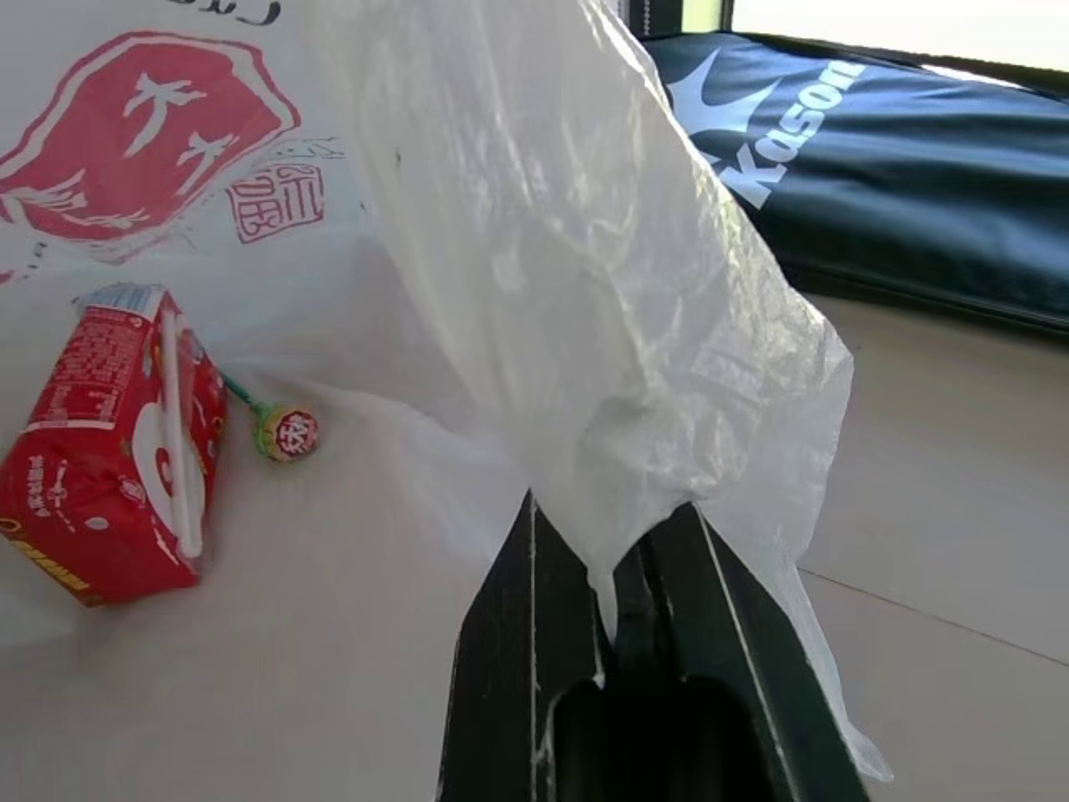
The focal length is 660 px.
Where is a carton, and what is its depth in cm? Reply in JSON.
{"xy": [111, 443], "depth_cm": 19.8}
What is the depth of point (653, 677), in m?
0.061
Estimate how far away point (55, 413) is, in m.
0.199
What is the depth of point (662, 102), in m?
0.091
